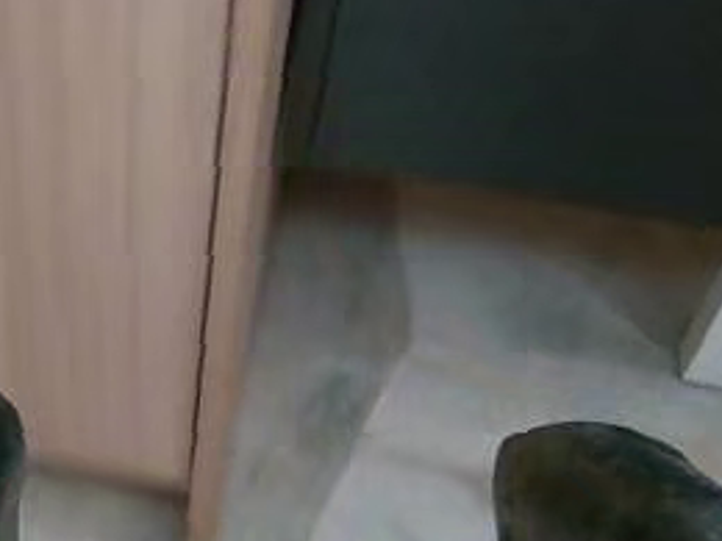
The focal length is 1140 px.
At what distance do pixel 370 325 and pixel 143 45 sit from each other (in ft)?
1.662

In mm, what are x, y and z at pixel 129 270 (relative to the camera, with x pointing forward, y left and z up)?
(577, 120, 0)

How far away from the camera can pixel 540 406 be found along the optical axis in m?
0.923

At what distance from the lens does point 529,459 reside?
0.102 meters

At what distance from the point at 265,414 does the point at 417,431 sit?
0.390 ft

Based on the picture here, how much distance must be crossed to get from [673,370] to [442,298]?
0.651ft

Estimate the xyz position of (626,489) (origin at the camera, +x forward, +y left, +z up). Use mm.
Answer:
(87, -20, -17)

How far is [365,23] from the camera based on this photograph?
0.666 meters

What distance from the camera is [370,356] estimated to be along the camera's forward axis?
935 mm

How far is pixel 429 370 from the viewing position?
0.934 metres

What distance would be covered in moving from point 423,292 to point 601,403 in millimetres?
179

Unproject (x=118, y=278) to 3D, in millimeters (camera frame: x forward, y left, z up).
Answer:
(581, 127, -5)

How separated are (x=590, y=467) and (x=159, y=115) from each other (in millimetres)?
443

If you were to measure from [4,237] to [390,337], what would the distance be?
0.448 metres

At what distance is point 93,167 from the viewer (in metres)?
0.535

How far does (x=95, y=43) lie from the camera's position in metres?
0.492

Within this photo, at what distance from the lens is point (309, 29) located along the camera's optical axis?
2.200 ft

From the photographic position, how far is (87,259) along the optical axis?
57.3cm
